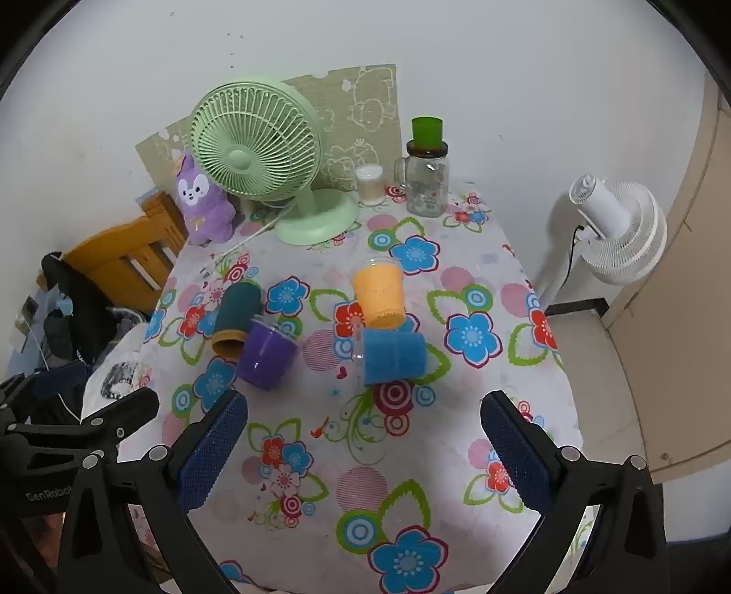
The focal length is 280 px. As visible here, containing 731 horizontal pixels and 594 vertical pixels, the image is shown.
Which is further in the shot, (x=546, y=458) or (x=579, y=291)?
(x=579, y=291)

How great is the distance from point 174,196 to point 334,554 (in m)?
0.80

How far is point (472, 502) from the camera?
0.25 metres

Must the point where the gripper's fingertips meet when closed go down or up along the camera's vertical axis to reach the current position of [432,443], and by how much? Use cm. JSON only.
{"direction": "down", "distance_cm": 11.5}

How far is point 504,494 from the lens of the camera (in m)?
0.24

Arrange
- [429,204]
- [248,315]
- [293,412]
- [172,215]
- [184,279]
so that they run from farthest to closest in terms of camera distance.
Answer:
[172,215] → [184,279] → [429,204] → [248,315] → [293,412]

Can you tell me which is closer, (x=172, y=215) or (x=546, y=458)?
(x=546, y=458)

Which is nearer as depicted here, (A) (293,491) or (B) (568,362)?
(A) (293,491)

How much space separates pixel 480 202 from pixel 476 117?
0.20 metres

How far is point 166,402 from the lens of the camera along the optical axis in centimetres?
36.3

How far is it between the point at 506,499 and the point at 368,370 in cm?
22.7

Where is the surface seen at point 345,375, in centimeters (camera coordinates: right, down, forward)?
(-2.4, 8.1, 35.9)

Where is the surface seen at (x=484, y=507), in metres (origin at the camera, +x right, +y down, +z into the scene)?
(0.137, 0.219, 0.239)

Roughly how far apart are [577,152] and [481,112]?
0.32 metres

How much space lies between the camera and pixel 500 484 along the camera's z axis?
25.1 centimetres

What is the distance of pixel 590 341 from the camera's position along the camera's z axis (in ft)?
3.44

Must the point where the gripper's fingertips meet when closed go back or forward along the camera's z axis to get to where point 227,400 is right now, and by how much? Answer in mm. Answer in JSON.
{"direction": "back", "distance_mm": 31}

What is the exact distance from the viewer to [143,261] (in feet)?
2.18

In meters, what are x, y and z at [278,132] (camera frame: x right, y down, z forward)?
(-0.107, -0.227, 0.291)

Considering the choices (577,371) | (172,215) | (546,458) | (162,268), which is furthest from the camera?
(577,371)

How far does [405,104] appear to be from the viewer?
0.45 metres

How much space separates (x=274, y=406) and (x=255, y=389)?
0.138 feet

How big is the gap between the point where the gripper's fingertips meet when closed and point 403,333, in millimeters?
197

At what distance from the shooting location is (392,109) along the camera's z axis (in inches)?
18.06

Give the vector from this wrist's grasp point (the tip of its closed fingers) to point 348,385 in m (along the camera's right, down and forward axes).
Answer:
(-0.020, 0.056, 0.222)

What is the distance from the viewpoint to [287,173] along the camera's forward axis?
35.3cm

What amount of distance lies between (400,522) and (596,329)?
56.12 inches
